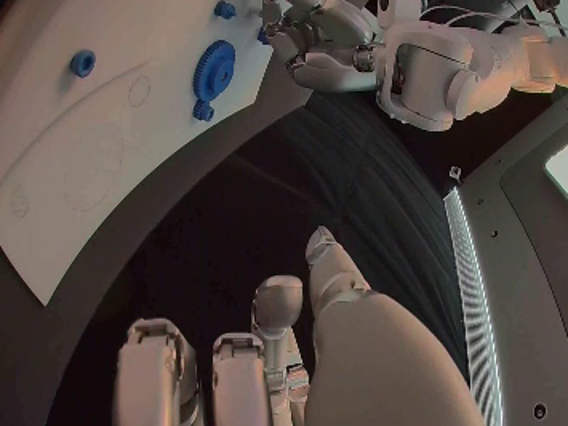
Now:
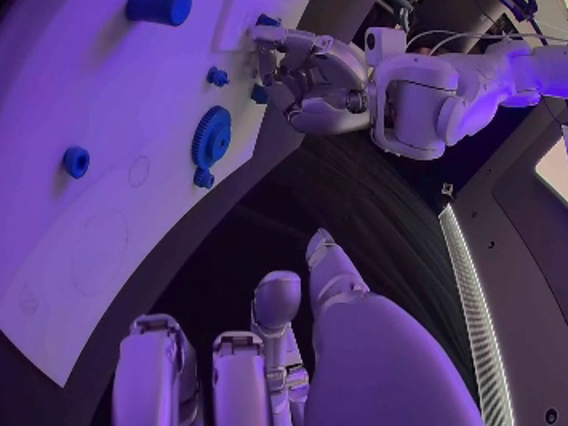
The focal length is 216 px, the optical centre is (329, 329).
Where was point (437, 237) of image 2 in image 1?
[441, 220]
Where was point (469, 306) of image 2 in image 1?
[467, 293]
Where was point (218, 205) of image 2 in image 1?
[218, 146]
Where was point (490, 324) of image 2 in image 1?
[487, 313]
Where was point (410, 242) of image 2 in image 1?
[413, 219]
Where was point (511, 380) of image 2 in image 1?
[503, 372]
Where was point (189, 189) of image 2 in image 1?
[188, 120]
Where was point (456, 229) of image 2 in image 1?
[461, 214]
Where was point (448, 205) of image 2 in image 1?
[455, 189]
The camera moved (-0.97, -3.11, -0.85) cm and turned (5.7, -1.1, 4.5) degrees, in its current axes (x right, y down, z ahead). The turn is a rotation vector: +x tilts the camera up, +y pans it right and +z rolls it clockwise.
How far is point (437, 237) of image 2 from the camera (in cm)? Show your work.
In image 1: (441, 220)
Lens distortion: too large to triangulate
Depth ≈ 211.8 cm
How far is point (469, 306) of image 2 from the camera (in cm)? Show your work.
In image 1: (467, 293)
Lens distortion: too large to triangulate
Depth ≈ 168.0 cm
